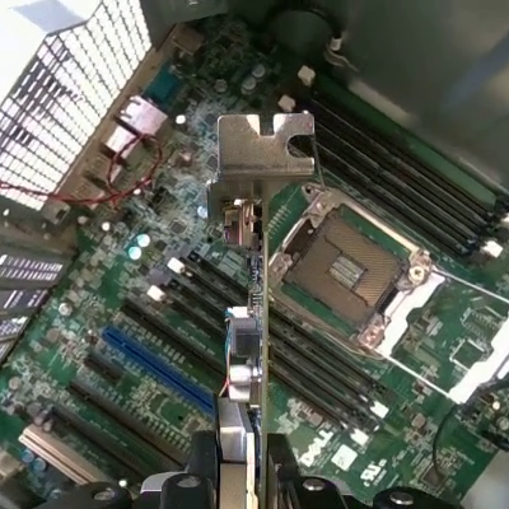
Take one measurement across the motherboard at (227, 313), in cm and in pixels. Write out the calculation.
Actual size ≈ 29.9 cm
Edge pixels: (71, 206), (472, 481)
Size in pixels = √((472 - 71)² + (481 - 206)²) = 486 px
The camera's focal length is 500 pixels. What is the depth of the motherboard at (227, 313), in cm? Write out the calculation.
Depth = focal length × actual size / size in pixels = 500 × 29.9 / 486 = 30.8 cm
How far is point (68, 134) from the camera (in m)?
0.25
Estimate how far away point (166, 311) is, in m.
0.32
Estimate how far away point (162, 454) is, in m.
0.31
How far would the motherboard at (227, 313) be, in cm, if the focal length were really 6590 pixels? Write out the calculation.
Depth = focal length × actual size / size in pixels = 6590 × 29.9 / 486 = 405.4 cm
